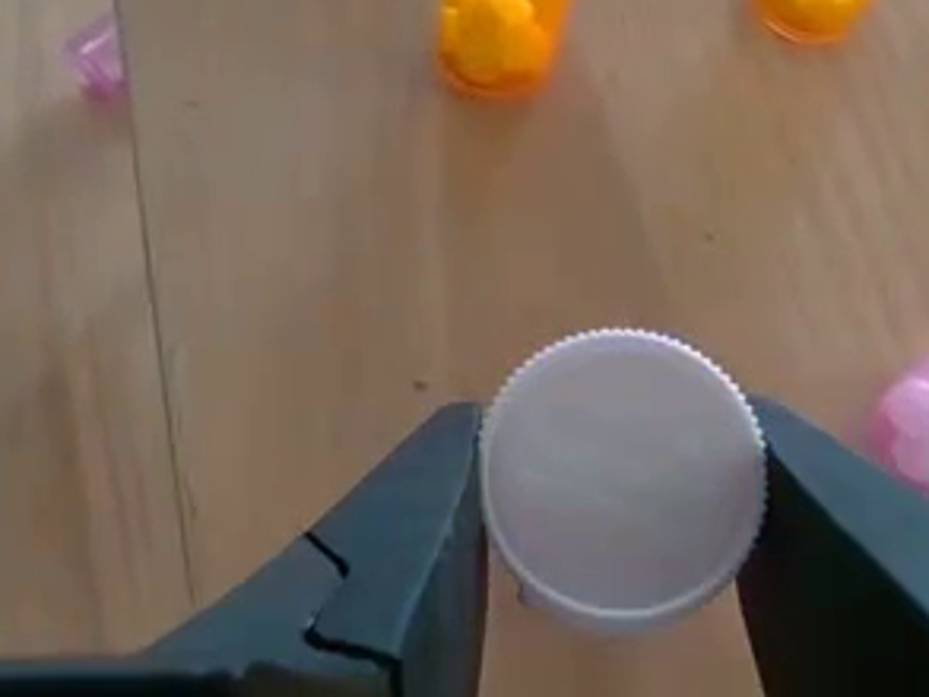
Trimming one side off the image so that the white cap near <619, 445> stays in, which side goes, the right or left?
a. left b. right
a

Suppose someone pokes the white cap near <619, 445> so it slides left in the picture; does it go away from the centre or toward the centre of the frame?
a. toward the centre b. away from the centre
a

